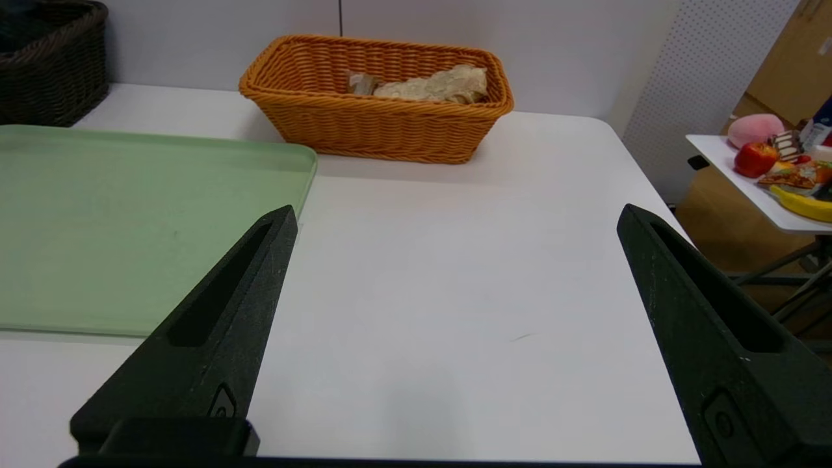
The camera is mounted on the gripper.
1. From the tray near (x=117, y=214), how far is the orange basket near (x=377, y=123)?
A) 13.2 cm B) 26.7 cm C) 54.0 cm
B)
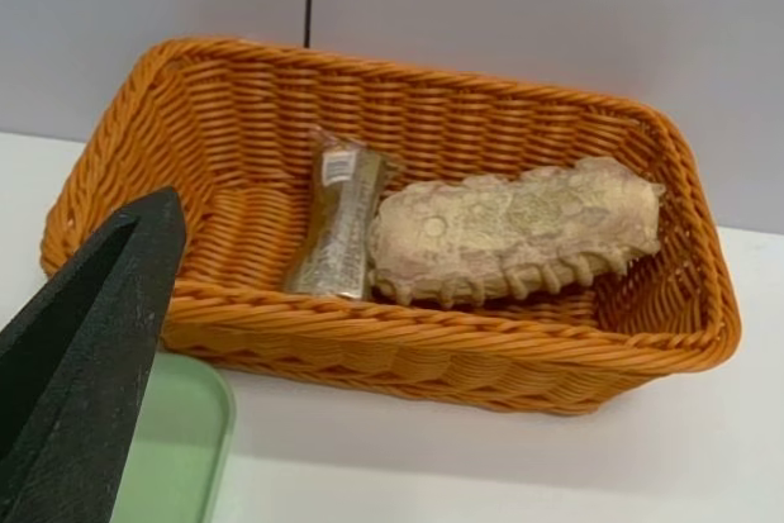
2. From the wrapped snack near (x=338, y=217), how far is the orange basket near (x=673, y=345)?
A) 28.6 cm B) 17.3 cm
B)
